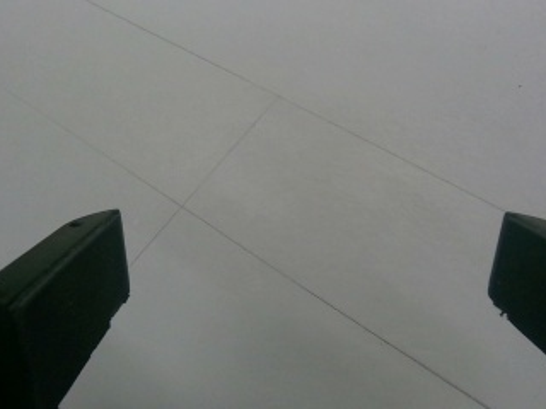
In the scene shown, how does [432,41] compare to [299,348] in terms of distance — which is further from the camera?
[432,41]

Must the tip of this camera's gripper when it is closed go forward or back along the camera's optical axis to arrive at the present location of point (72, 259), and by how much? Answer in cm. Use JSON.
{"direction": "back", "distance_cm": 4.4}

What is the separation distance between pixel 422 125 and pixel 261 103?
9.8 centimetres

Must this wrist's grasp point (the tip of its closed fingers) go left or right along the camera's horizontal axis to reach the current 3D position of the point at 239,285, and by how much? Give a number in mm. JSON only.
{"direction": "left", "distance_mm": 25}

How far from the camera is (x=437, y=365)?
165 mm

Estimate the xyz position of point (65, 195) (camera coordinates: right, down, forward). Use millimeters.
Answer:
(-117, -5, 208)

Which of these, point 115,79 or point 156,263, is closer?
point 156,263

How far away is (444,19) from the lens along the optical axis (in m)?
0.260

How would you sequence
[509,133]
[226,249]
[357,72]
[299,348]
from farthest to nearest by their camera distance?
[357,72]
[509,133]
[226,249]
[299,348]

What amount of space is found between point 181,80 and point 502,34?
0.720 ft

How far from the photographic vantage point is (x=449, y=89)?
0.232 metres

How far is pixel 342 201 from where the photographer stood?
0.658 feet

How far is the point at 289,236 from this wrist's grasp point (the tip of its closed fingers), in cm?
8.1

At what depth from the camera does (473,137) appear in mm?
215

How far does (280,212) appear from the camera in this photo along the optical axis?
0.199 meters

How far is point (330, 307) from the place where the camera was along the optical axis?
0.177m

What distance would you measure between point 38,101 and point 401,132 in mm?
230

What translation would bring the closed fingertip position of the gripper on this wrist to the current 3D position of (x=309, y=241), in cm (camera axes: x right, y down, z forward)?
(1.0, 1.2, 7.9)

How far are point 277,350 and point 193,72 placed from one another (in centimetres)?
18.0

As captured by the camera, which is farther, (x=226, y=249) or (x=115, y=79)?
(x=115, y=79)

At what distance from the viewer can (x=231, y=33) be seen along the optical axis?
0.260 meters

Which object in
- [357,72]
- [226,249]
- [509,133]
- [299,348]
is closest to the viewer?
[299,348]

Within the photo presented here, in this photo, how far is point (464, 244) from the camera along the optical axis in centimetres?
18.8

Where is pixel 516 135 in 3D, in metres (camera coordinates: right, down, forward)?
(0.142, -0.040, 0.215)

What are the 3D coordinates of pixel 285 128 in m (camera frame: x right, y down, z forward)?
(0.008, -0.046, 0.223)

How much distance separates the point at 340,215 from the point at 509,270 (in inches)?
4.42

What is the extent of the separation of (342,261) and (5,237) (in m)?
0.179
